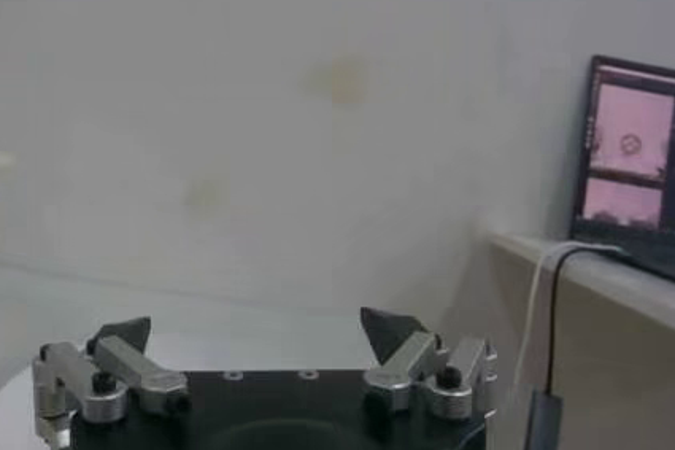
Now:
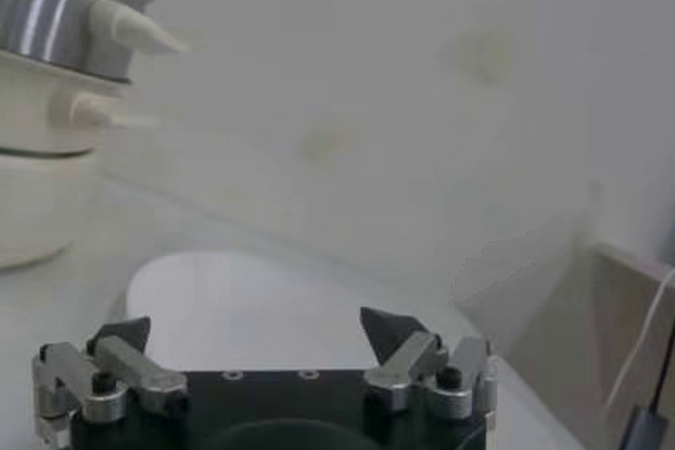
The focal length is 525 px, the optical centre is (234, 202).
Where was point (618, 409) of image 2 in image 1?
[524, 394]
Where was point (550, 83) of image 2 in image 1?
[410, 96]
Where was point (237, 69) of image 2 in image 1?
[113, 139]
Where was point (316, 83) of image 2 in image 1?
[192, 138]
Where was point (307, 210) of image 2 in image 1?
[210, 260]
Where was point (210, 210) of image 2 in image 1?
[116, 280]
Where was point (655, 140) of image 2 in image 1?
[515, 129]
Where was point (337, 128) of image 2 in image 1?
[221, 176]
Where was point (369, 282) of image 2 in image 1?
[282, 318]
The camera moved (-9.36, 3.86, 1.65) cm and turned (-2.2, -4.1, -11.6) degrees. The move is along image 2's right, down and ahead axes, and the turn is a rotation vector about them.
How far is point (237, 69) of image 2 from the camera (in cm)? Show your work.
Match in image 1: (113, 139)
Lens distortion: small
Without the rotation = (113, 139) rotated by (2.2, 4.1, 11.6) degrees = (168, 100)
Parallax in x = 168 - 237 = -69 px
Pixels from centre = 168 - 234 = -66 px
Depth = (focal length × move right - pixels from centre × move ahead) / parallax = (525 × (-9.36) - (-66) × 1.65) / (-69) = (-4914 - (-108.9)) / (-69) = -4805.1 / (-69) = 69.6 cm
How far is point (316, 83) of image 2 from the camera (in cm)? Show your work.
Match in image 1: (192, 138)
Lens distortion: small
Without the rotation = (192, 138) rotated by (2.2, 4.1, 11.6) degrees = (245, 114)
Parallax in x = 245 - 316 = -71 px
Pixels from centre = 245 - 234 = 11 px
Depth = (focal length × move right - pixels from centre × move ahead) / parallax = (525 × (-9.36) - 11 × 1.65) / (-71) = (-4914 - 18.15) / (-71) = -4932.15 / (-71) = 69.5 cm
